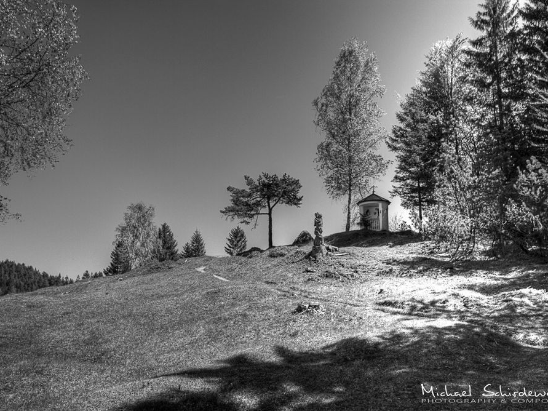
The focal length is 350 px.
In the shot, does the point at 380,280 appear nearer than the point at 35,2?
No

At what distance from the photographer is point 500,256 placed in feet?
72.5

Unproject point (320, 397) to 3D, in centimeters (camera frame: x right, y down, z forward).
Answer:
(90, 371, 680)

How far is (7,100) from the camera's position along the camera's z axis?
13.0 m

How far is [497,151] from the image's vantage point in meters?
24.1

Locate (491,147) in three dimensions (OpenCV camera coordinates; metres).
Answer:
(14.84, -3.96, 24.00)

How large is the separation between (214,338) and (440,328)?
293 inches

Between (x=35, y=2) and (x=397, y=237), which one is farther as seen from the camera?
(x=397, y=237)

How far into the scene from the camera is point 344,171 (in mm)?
37462

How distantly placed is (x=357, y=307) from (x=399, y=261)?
10.2m

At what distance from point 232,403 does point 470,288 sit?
13385 mm

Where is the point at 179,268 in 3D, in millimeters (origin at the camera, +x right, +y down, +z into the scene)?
(-8098, 5430, 30335)

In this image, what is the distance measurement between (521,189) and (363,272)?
9.44 meters

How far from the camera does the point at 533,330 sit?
34.4 ft

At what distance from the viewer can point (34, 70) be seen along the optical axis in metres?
13.4

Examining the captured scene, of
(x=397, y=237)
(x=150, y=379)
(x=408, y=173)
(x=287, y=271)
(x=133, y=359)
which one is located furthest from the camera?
(x=408, y=173)

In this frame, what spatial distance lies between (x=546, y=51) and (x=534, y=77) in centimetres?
236

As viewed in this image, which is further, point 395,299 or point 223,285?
point 223,285

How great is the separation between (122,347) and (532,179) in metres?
20.3

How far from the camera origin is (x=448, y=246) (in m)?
25.8

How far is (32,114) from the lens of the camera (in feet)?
45.0

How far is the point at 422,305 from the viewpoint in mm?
14259

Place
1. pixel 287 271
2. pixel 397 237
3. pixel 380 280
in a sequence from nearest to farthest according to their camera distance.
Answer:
pixel 380 280
pixel 287 271
pixel 397 237
